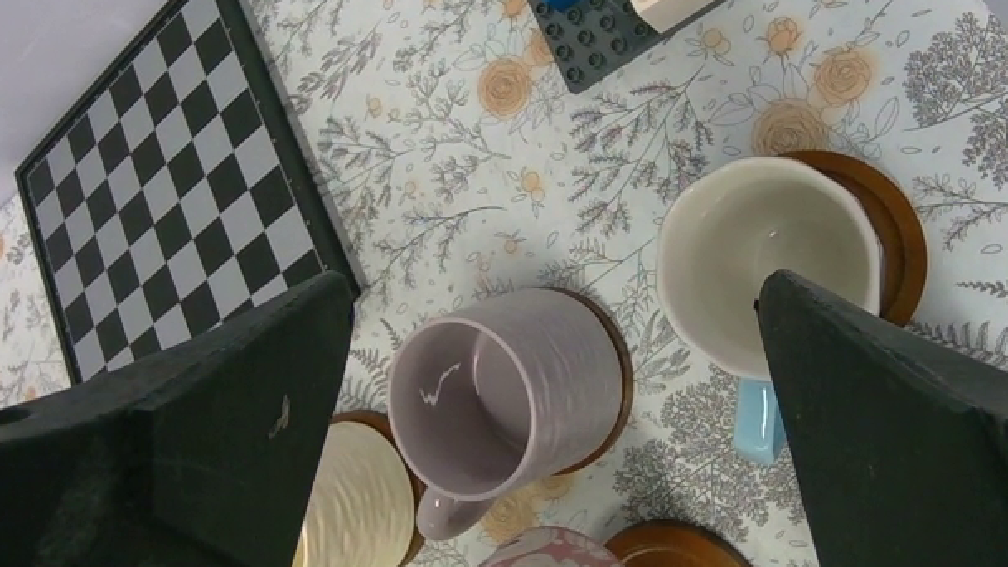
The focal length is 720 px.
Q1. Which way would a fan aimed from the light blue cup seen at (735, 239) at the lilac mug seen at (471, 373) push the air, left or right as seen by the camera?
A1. left

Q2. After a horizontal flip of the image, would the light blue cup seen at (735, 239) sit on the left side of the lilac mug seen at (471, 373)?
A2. yes

